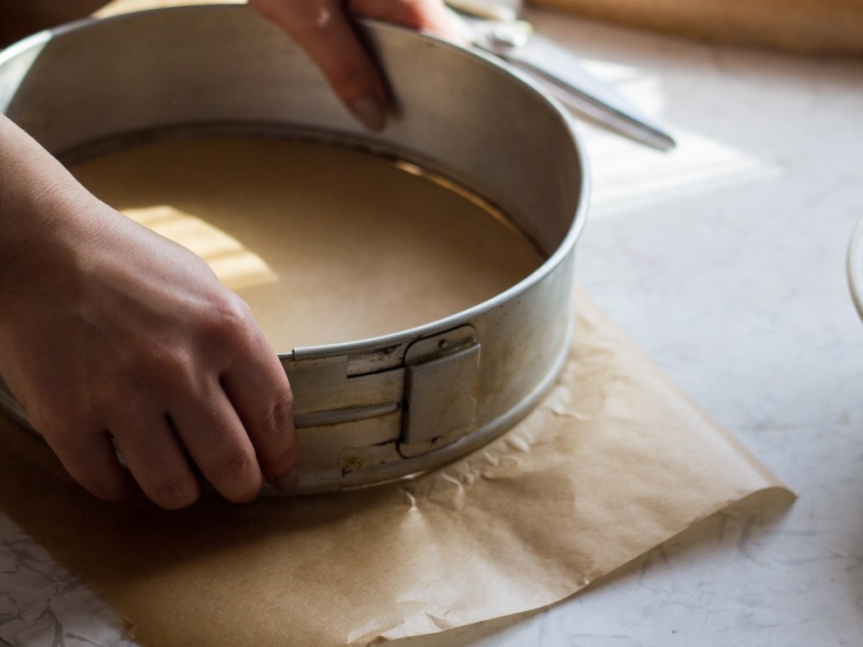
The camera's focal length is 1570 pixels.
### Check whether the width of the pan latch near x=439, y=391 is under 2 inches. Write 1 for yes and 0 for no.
1

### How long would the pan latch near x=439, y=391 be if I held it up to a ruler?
Around 2 inches

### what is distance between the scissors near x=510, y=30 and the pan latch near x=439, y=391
Around 11 inches

